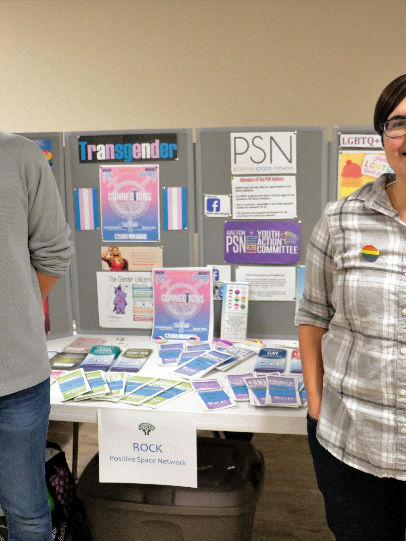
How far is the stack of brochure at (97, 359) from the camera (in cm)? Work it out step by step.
Edges: (79, 366), (120, 349)
Physical size ≈ 16.0 cm
Size in the image = √((120 − 79)² + (366 − 349)²) = 44 px
Focal length ≈ 540 px
Depth = focal length × physical size / size in the image = 540 × 16.0 / 44 = 196.4 cm
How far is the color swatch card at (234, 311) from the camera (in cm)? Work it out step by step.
Edges: (236, 282), (232, 341)
Physical size ≈ 23.2 cm
Size in the image = √((236 − 232)² + (341 − 282)²) = 59 px
Depth = focal length × physical size / size in the image = 540 × 23.2 / 59 = 212.3 cm
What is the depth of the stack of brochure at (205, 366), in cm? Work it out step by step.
Edges: (172, 372), (232, 355)
Physical size ≈ 21.6 cm
Size in the image = √((232 − 172)² + (372 − 355)²) = 62 px
Depth = focal length × physical size / size in the image = 540 × 21.6 / 62 = 188.1 cm
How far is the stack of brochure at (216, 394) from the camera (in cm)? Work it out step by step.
Edges: (190, 381), (236, 404)
Physical size ≈ 15.8 cm
Size in the image = √((236 − 190)² + (404 − 381)²) = 51 px
Depth = focal length × physical size / size in the image = 540 × 15.8 / 51 = 167.3 cm
